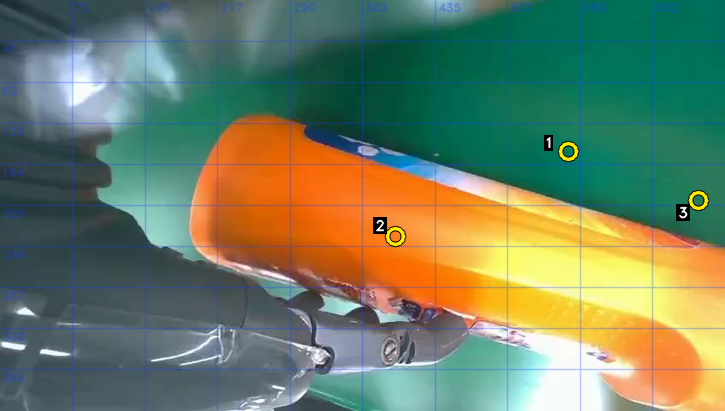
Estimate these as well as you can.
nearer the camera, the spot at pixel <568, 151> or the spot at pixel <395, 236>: spot at pixel <395, 236>
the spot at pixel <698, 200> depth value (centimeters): 13.7
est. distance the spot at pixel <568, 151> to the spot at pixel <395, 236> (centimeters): 8.3
